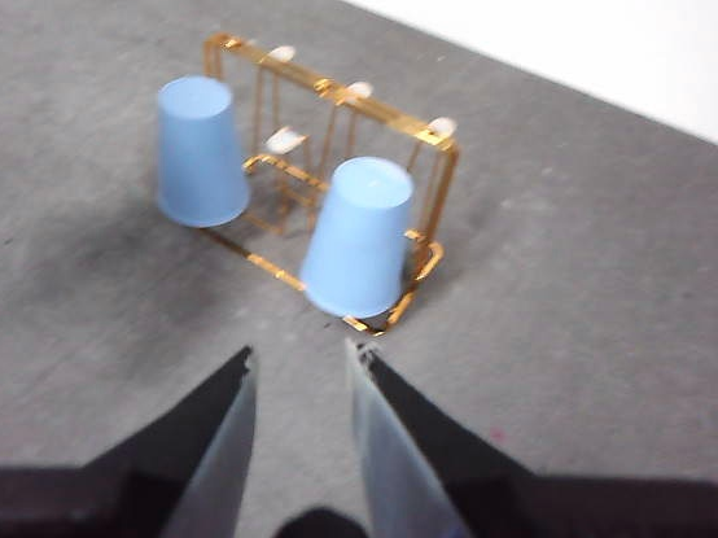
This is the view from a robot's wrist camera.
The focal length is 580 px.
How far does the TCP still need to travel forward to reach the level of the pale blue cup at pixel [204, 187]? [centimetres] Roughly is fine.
Approximately 34 centimetres

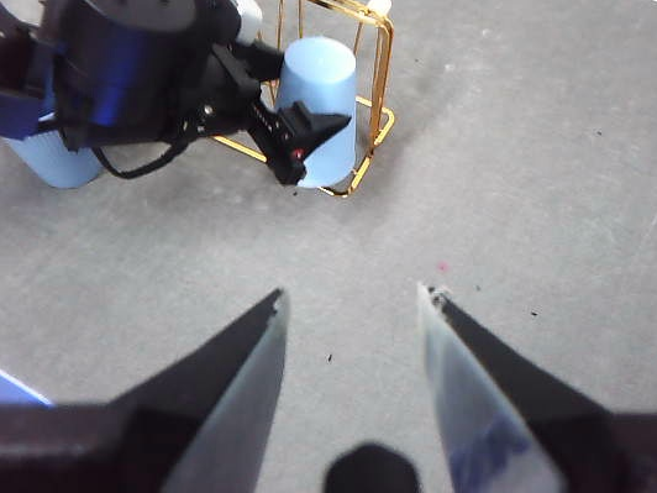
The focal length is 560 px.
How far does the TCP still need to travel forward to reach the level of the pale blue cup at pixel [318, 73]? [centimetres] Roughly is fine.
Approximately 31 centimetres

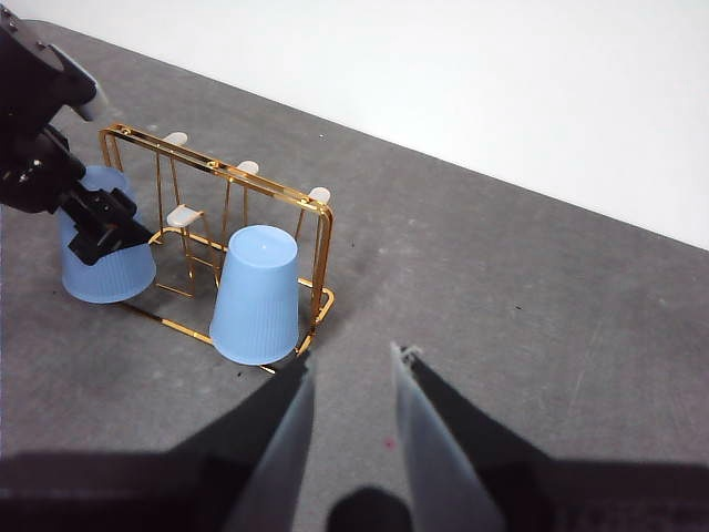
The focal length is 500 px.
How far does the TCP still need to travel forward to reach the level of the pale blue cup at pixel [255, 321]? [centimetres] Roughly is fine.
Approximately 25 centimetres

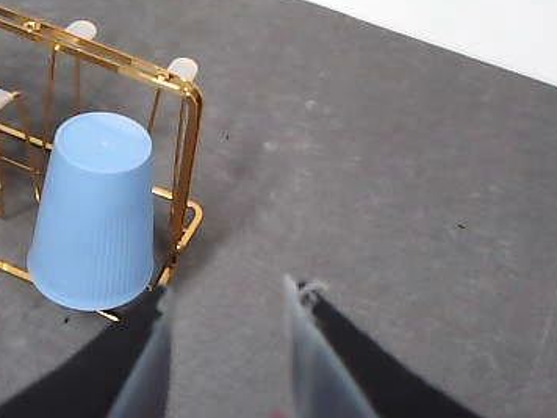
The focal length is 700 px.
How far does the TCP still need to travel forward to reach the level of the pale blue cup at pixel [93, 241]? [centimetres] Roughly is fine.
Approximately 25 centimetres

